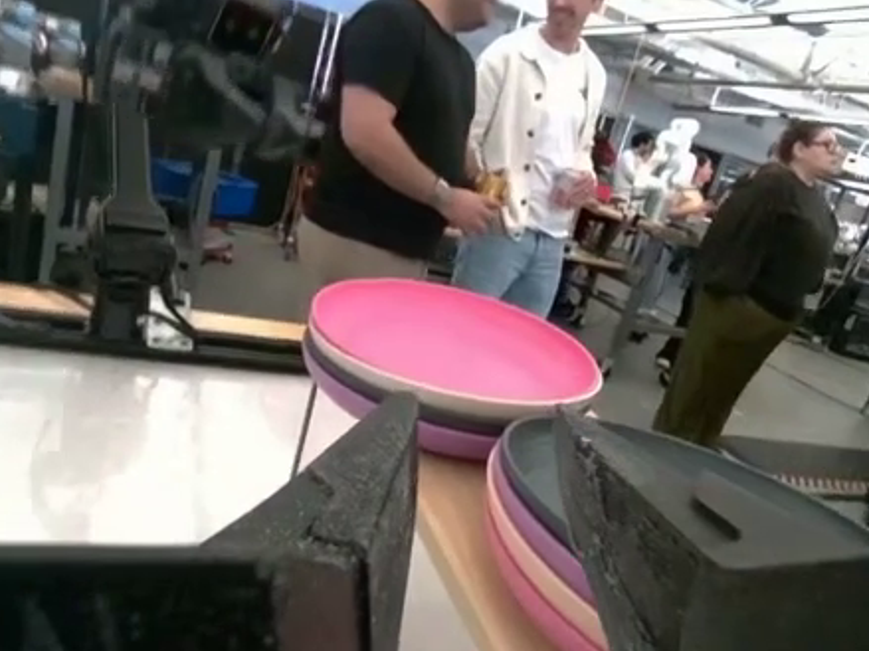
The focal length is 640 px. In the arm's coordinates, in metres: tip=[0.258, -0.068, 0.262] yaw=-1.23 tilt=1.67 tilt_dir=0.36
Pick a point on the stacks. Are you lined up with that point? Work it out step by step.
Stacks: at (452, 349)
Where the gripper would land if it went straight down: below the picture
Gap right in the picture: about 0.042 m
Gap up in the picture: about 0.334 m
Picture right, in the arm's axes = (cos(yaw), sin(yaw)) = (cos(-1.23), sin(-1.23)) = (0.334, -0.942)
Picture up, in the arm's axes = (-sin(yaw), cos(yaw)) = (0.942, 0.334)
Move = gap right * picture right + gap up * picture up = 0.042 * (0.334, -0.942) + 0.334 * (0.942, 0.334) = (0.329, 0.072) m
Goal = tip + move = (0.258, -0.068) + (0.329, 0.072) = (0.587, 0.004) m
Distance to move = sqrt(0.329^2 + 0.072^2) = 0.337 m
Lined up (within 0.02 m)? 0.337 >= 0.02, so no
